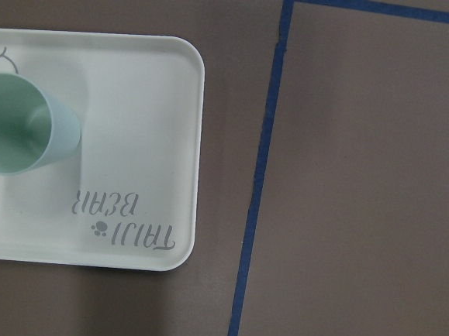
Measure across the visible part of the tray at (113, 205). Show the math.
Real size ≈ 22.5 cm
Opposite edges: (68, 263), (79, 32)
Apparent size = sqrt((79 - 68)^2 + (263 - 32)^2) = 231 px
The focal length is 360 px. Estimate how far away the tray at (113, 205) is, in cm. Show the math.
Distance from the camera = focal length * real size / apparent size = 360 * 22.5 / 231 = 35.1 cm
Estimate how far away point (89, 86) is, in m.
0.349
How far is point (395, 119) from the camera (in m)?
0.343
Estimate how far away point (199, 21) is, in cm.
34.2
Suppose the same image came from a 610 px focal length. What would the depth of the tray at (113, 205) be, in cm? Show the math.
Distance from the camera = focal length * real size / apparent size = 610 * 22.5 / 231 = 59.4 cm
